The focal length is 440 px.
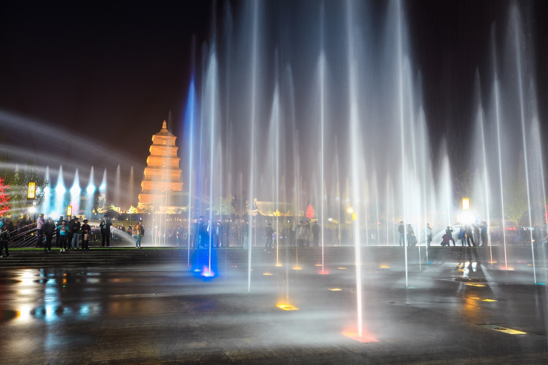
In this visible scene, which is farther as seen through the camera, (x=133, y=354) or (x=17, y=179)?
(x=17, y=179)

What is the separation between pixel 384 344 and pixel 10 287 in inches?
325

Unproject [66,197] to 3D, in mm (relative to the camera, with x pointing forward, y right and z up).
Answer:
(76562, -36209, -2667)

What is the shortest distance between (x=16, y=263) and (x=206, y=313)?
447 inches

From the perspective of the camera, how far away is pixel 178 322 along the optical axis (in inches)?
231

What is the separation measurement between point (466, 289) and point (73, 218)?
15300 mm

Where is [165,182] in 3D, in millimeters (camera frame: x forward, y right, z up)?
(77688, -19273, 47)

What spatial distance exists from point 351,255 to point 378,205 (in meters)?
50.9

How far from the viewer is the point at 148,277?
11.8 m

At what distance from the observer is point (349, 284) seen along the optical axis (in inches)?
402

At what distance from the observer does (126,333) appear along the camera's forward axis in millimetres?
5262

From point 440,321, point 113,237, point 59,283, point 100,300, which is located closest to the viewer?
point 440,321

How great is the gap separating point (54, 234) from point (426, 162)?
3135 centimetres

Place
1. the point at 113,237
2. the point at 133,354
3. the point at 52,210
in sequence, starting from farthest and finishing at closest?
1. the point at 52,210
2. the point at 113,237
3. the point at 133,354

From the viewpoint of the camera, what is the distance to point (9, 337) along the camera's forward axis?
16.3ft

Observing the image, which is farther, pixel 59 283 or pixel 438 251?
pixel 438 251

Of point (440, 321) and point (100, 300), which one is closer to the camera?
point (440, 321)

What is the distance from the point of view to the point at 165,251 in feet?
59.7

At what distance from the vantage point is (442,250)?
21.0m

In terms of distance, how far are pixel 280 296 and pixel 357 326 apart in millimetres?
2759

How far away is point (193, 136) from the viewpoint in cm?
2784

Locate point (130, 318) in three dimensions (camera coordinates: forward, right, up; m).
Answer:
(6.10, -2.00, -1.90)

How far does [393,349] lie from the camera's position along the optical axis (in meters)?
4.57
